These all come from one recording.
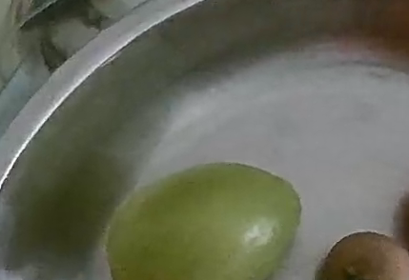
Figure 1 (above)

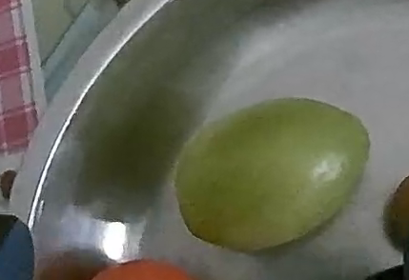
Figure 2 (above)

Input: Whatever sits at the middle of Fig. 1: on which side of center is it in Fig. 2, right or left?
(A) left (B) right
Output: B
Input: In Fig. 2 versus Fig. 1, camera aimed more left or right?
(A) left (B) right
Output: A
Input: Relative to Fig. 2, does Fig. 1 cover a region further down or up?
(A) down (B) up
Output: B
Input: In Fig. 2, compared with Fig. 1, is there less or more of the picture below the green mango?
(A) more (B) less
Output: A
